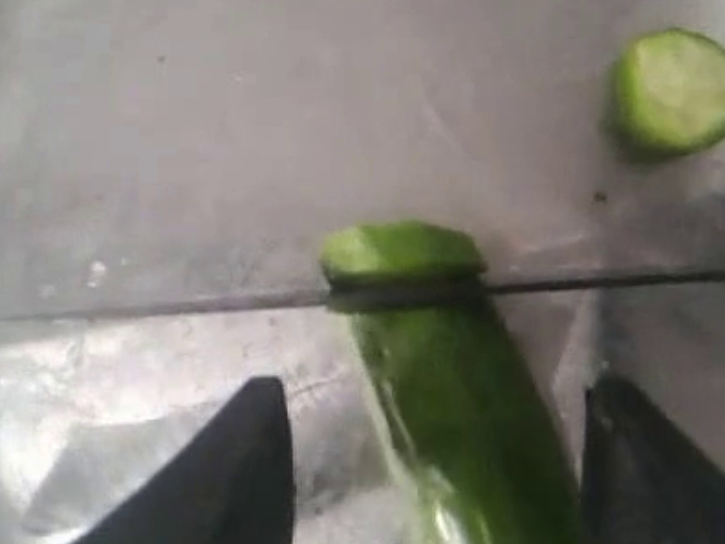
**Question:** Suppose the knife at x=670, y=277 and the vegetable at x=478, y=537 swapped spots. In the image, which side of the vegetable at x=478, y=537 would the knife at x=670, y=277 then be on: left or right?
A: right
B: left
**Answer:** B

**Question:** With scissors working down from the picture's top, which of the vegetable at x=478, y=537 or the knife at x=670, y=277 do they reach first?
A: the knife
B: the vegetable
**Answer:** A

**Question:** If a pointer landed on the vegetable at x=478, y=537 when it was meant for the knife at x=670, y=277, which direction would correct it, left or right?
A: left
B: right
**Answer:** B

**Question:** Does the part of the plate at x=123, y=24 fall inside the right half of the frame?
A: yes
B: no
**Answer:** B

